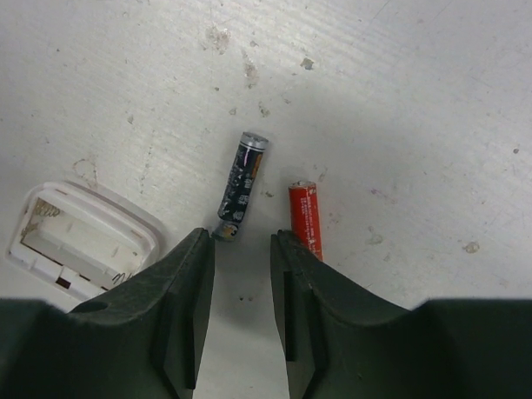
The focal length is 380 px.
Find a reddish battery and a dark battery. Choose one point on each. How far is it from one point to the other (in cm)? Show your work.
Reddish battery: at (302, 190), depth ~ 13.5 cm
Dark battery: at (253, 142), depth ~ 13.8 cm
Gap across the image ~ 2.5 cm
Depth gap = 13.8 - 13.5 = 0.3 cm
Total distance = sqrt(gap across the image**2 + depth gap**2) = sqrt(2.5**2 + 0.3**2) = 2.5 cm
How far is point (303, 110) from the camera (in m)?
0.138
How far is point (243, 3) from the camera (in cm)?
13.1
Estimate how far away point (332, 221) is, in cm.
14.8
